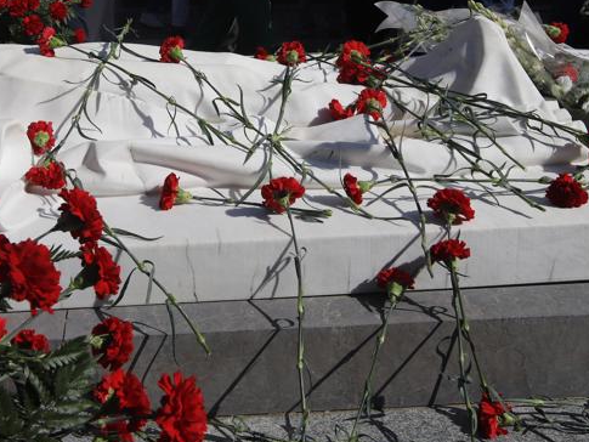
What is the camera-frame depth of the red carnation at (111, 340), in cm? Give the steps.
Opposite edges: (113, 317), (113, 370)
Real span parallel to the image plane ~ 9.1 cm
Apparent span = 370 - 317 = 53 px
Focal length ~ 1010 px
Distance from the camera = focal length * real span / apparent span = 1010 * 9.1 / 53 = 173.4 cm
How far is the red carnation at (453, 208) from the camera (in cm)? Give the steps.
Opposite edges: (427, 206), (473, 207)
Real span parallel to the image plane ~ 10.5 cm
Apparent span = sqrt((473 - 427)**2 + (207 - 206)**2) = 46 px
Distance from the camera = focal length * real span / apparent span = 1010 * 10.5 / 46 = 230.5 cm
